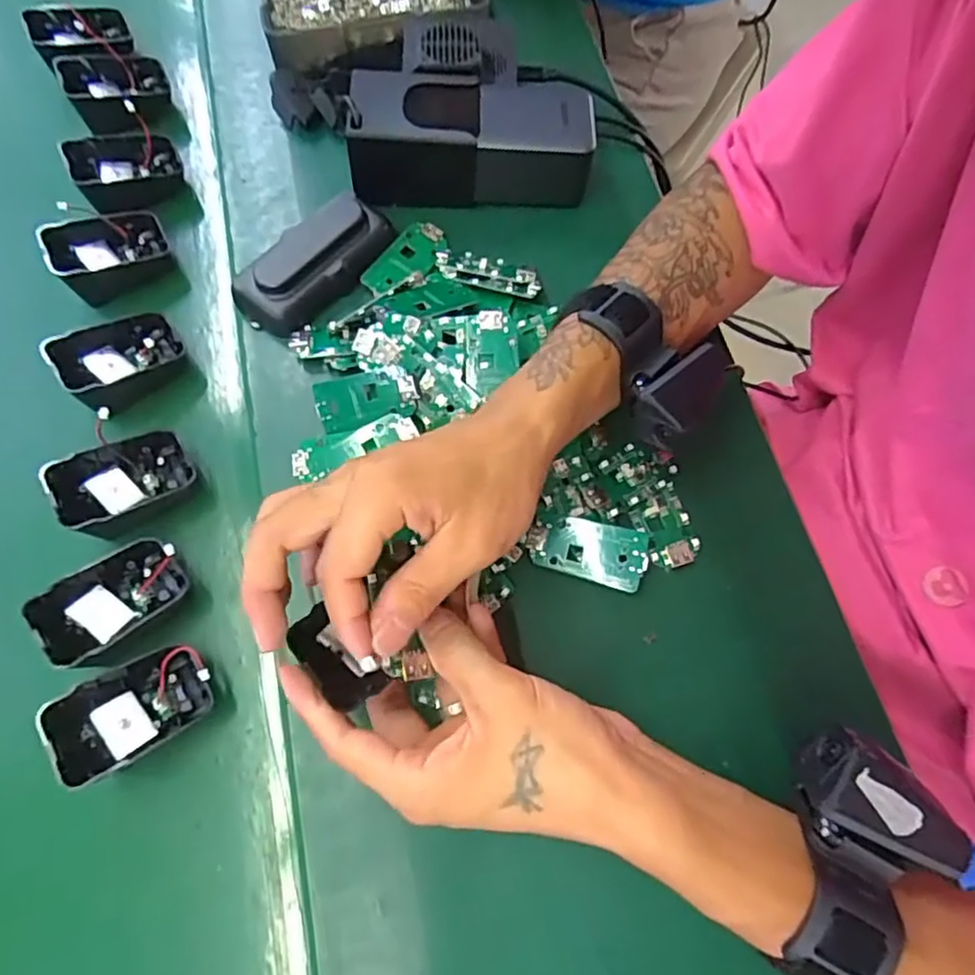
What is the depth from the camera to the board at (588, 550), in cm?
34.9
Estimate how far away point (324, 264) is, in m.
0.398
